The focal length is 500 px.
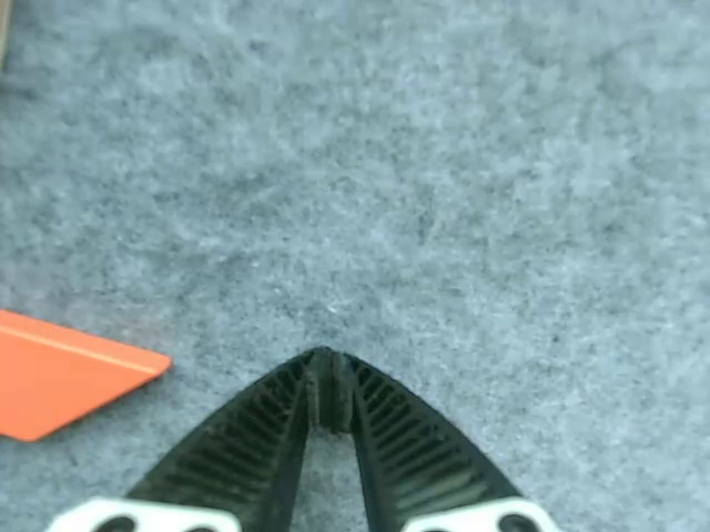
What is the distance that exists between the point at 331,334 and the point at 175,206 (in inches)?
1.75

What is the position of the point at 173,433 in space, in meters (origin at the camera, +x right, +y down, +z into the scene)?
(-0.047, 0.040, 0.120)

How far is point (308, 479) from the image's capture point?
0.398 feet

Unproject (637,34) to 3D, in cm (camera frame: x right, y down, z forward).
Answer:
(5.5, -4.8, 10.3)

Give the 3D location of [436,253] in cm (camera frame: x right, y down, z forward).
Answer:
(1.5, -0.3, 11.2)

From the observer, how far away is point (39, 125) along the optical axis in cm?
10.6

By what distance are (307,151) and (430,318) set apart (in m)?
0.046

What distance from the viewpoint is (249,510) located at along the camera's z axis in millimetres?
76

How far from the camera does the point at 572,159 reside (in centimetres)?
10.8

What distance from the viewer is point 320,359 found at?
0.110 meters

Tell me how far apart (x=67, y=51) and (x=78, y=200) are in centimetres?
3.1

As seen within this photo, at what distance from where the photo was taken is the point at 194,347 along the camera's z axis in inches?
4.56

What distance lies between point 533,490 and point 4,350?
12.4cm

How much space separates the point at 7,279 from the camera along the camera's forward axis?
4.43 inches

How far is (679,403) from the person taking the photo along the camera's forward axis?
11.8 cm

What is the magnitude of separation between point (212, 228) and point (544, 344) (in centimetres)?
8.0

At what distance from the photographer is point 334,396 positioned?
110 millimetres

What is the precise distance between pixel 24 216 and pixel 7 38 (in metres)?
0.037
